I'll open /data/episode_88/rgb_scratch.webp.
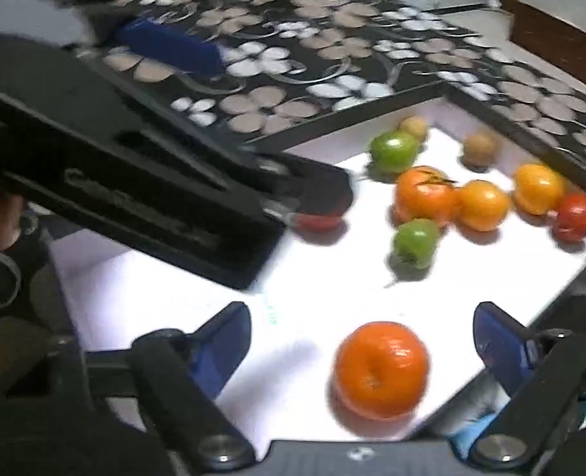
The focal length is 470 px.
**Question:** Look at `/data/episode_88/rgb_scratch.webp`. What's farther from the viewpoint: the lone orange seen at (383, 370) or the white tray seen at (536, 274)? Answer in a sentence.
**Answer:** Between the lone orange seen at (383, 370) and the white tray seen at (536, 274), the one lying at greater depth is the white tray.

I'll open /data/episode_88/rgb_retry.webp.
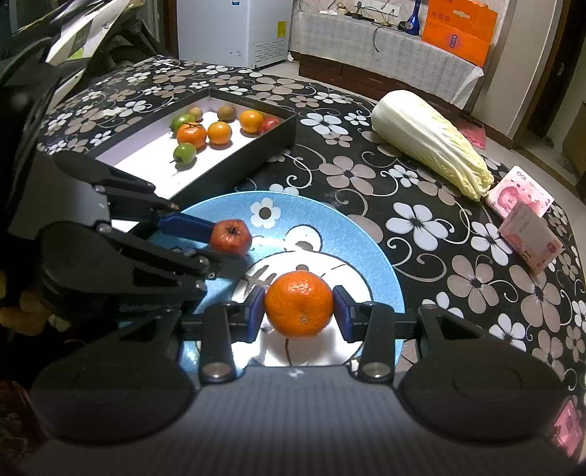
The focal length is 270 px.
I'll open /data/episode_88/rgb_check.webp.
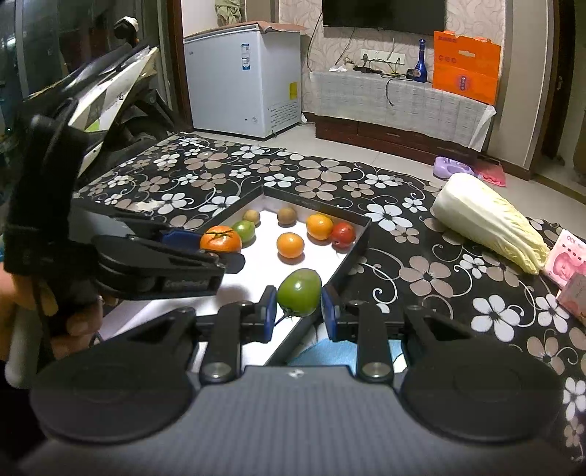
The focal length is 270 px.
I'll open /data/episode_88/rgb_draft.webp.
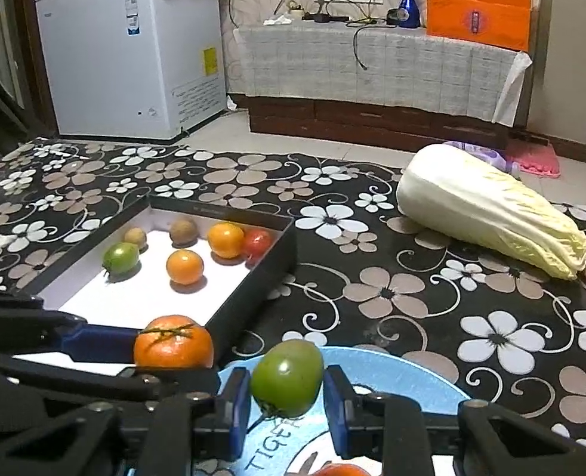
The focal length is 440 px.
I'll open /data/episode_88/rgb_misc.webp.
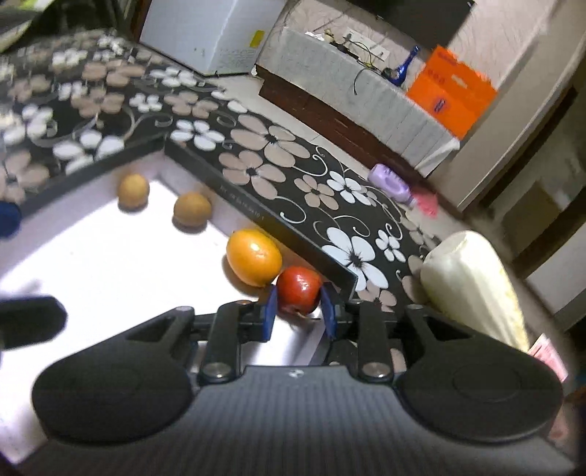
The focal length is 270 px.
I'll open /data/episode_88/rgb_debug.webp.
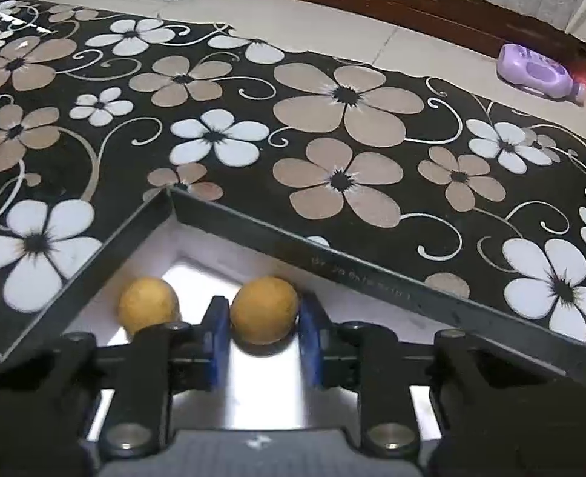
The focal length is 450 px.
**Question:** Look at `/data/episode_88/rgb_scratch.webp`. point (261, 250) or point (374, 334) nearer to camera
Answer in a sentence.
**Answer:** Of the two, point (261, 250) and point (374, 334), the one nearest the camera is point (261, 250).

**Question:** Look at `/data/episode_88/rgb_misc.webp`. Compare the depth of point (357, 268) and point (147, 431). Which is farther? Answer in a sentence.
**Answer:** Depth comparison of point (357, 268) and point (147, 431): the farther is point (357, 268).

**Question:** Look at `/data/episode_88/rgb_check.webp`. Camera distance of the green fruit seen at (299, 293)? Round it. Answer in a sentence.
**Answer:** Relative to the camera, the green fruit seen at (299, 293) sits at a depth of 14 cm.

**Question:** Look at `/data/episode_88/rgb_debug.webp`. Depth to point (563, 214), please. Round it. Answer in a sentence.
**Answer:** The estimated depth of point (563, 214) from the camera is 24 cm.

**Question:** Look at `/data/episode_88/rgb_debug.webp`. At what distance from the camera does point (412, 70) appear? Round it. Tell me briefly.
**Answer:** In camera coordinates, point (412, 70) has a depth of 126 cm.

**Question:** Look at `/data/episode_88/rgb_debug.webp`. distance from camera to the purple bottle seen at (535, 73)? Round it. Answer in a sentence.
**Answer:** The distance from the camera to the purple bottle seen at (535, 73) is 120 cm.

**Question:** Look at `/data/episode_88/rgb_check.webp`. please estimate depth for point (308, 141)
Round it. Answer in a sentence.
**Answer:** Seen from the camera, point (308, 141) lies at a depth of 192 cm.

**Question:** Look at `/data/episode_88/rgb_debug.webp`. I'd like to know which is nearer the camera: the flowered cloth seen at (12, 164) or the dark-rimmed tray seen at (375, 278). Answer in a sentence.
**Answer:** Looking at the flowered cloth seen at (12, 164) and the dark-rimmed tray seen at (375, 278), the camera sits closer to the dark-rimmed tray.

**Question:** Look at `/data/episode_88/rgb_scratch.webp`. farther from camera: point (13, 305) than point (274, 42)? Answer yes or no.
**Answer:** no

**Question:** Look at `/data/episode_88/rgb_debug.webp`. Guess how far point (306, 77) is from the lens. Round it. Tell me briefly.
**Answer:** Measured from the camera, point (306, 77) is 31 cm away.

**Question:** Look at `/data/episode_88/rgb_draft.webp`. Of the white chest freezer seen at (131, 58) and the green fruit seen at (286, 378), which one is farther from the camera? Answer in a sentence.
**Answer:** Of the green fruit seen at (286, 378) and the white chest freezer seen at (131, 58), the more distant from the viewpoint is the white chest freezer.

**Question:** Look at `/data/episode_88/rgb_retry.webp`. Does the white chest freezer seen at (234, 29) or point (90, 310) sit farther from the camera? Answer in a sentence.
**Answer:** Of the white chest freezer seen at (234, 29) and point (90, 310), the camera is farther from the white chest freezer seen at (234, 29).

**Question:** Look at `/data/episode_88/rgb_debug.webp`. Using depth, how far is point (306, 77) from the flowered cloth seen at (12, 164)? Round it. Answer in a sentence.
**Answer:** Between point (306, 77) and the flowered cloth seen at (12, 164), the distance is 21 cm.

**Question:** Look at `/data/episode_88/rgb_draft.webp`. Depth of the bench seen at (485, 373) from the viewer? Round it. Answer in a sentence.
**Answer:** The distance from the camera to the bench seen at (485, 373) is 29 cm.

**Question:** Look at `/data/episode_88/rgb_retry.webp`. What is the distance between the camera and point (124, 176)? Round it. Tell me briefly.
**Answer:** The depth at point (124, 176) is 17 cm.

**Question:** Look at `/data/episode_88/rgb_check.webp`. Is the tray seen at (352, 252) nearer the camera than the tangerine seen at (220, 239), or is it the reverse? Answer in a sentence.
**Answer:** Comparing the tray seen at (352, 252) with the tangerine seen at (220, 239), the nearer to the camera is the tangerine.

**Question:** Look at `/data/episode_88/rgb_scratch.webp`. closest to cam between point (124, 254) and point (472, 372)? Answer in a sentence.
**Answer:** In the depth comparison of point (124, 254) and point (472, 372), the closer one is point (472, 372).

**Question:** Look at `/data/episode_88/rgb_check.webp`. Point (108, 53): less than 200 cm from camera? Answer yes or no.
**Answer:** yes

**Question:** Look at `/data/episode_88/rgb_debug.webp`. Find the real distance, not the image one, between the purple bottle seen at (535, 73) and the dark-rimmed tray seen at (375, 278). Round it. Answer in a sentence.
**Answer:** Measured point to point, the purple bottle seen at (535, 73) and the dark-rimmed tray seen at (375, 278) are 138 cm apart.

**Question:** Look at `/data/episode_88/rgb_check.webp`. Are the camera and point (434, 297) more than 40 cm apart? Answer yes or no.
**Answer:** no

